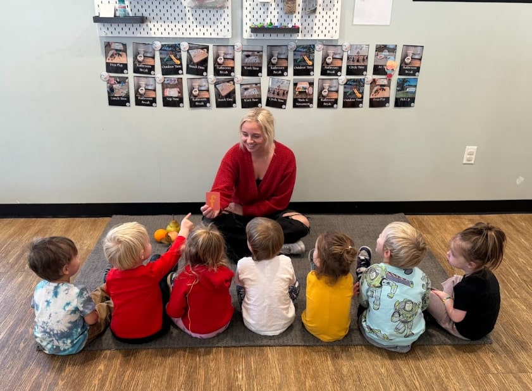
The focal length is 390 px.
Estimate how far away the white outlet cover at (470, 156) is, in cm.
287.9
